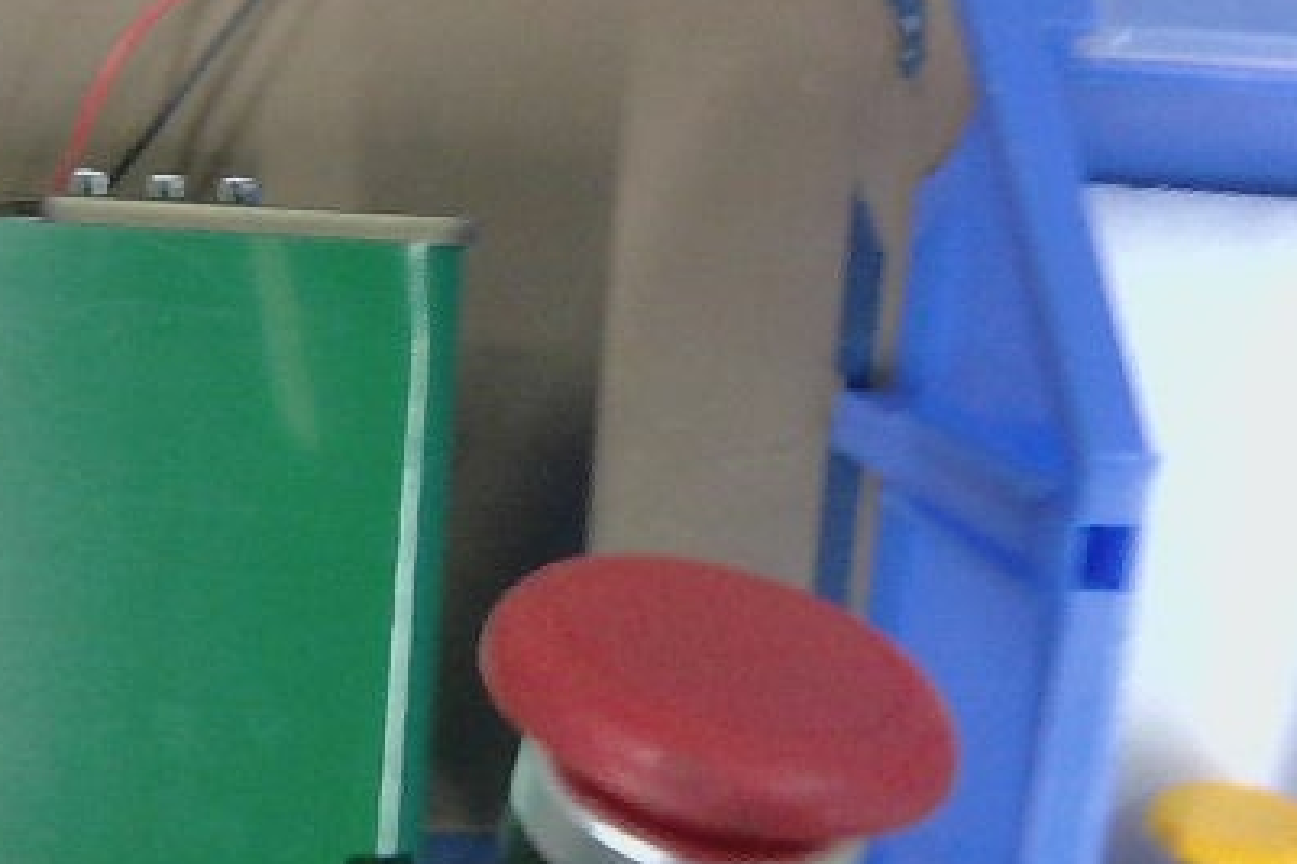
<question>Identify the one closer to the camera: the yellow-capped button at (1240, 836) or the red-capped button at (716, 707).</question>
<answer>The red-capped button</answer>
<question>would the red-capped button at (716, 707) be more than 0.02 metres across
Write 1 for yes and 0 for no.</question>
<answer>1</answer>
